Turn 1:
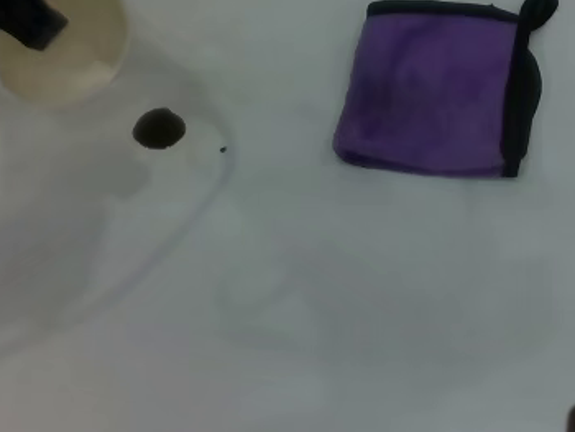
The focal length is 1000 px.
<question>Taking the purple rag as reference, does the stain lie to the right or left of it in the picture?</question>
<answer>left</answer>
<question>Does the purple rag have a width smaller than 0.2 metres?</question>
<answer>yes</answer>
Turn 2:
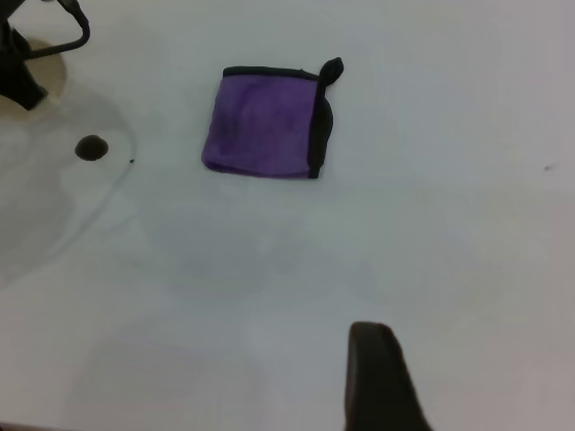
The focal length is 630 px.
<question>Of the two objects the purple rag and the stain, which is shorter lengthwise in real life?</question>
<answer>the stain</answer>
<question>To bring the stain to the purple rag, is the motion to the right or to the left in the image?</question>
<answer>right</answer>
